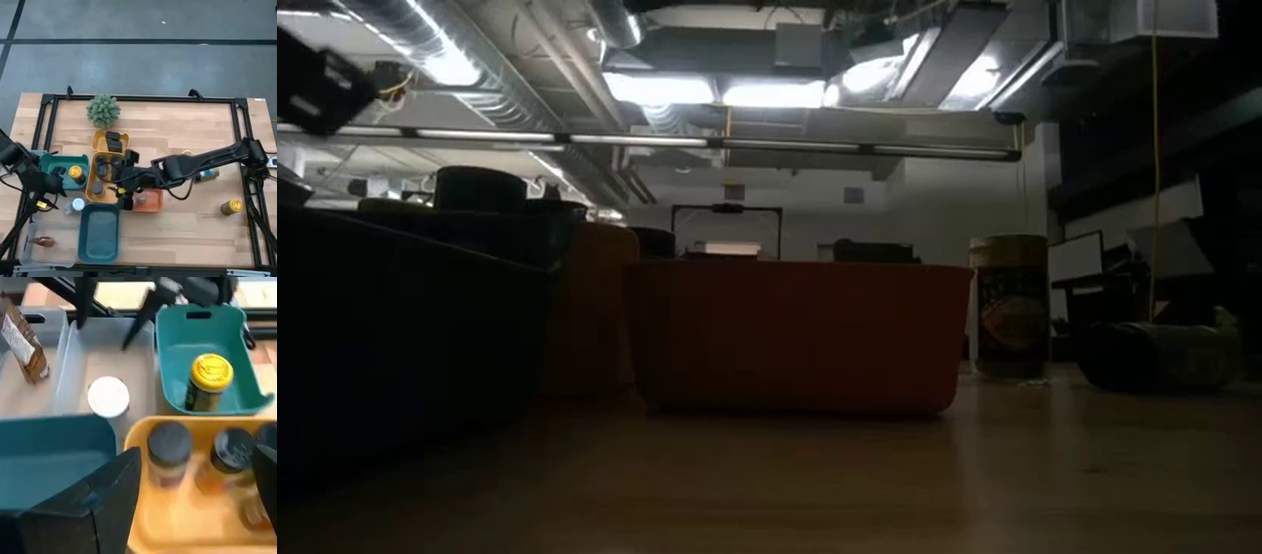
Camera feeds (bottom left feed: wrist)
Q1. how should u move the fingers to reach the brown packet located at column 18, row 342 (side, height, depth)
Give it in cm. No need to be exact.
A1. Left: 22 cm / up: 3 cm / forward: 25 cm.

Q2. Sideways adjustment for the yellow-capped jar located at column 208, row 377? Give it in cm. No need to be exact.
A2. Right: 3 cm.

Q3. Looking down the gripper's axis, how far ahead of the tips is the yellow-capped jar located at column 208, row 377? Give it in cm. No need to be exact.
A3. 19 cm.

